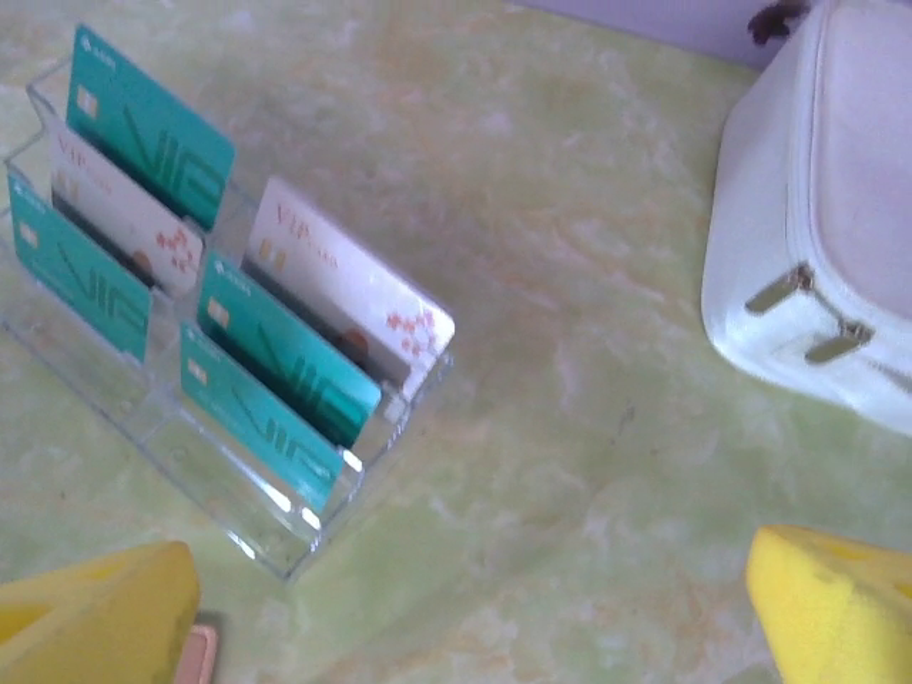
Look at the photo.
Measured only along the gripper's pointing direction, how far away from the fingertips is the white VIP card at (378, 317)? ~117 millimeters.
Do we move right or left to line up with the thin teal credit card at (277, 435)? Left.
remaining gripper advance to the thin teal credit card at (277, 435)? ~120 millimeters.
